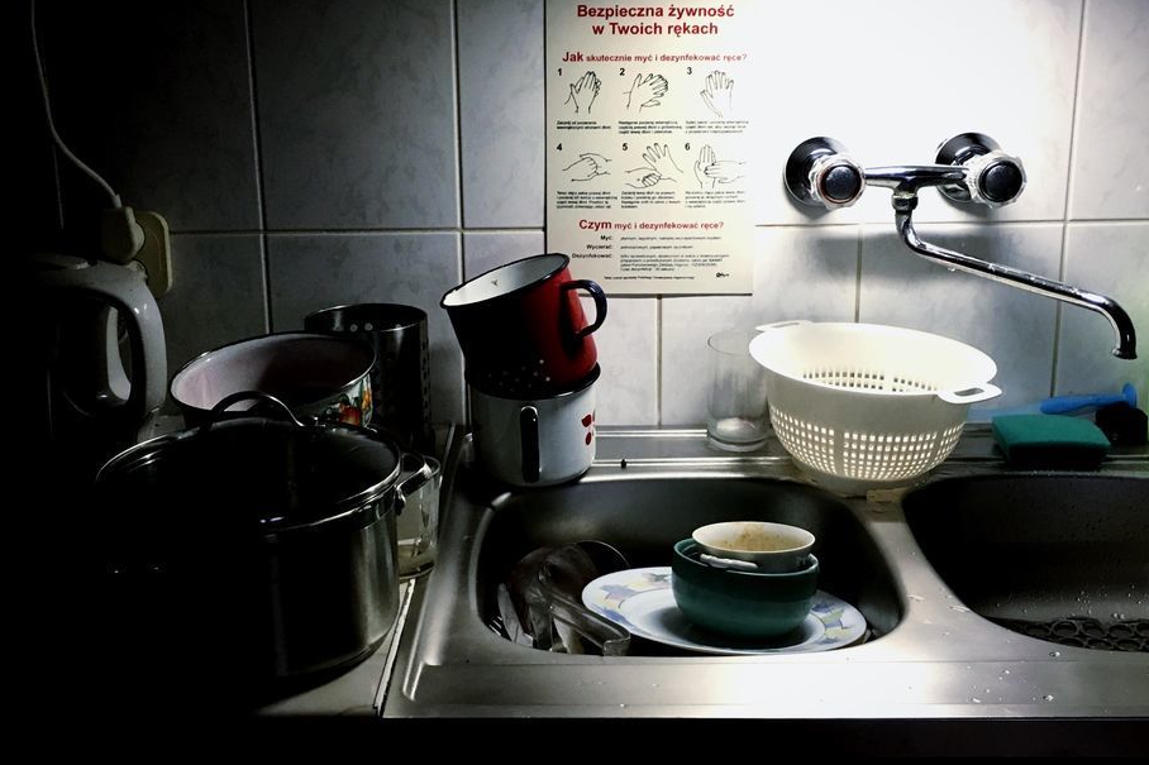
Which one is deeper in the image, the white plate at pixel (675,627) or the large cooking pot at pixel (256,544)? The white plate, I'd say.
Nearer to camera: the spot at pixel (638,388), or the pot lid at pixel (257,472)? the pot lid at pixel (257,472)
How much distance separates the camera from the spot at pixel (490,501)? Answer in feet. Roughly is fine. It's 5 feet away.
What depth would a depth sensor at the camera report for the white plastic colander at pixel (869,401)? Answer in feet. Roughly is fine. 4 feet.
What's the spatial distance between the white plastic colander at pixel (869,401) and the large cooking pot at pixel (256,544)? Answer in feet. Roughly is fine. The distance is about 2 feet.
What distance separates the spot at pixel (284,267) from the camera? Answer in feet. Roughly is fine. I'd estimate 5 feet.
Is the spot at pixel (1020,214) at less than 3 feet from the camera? no
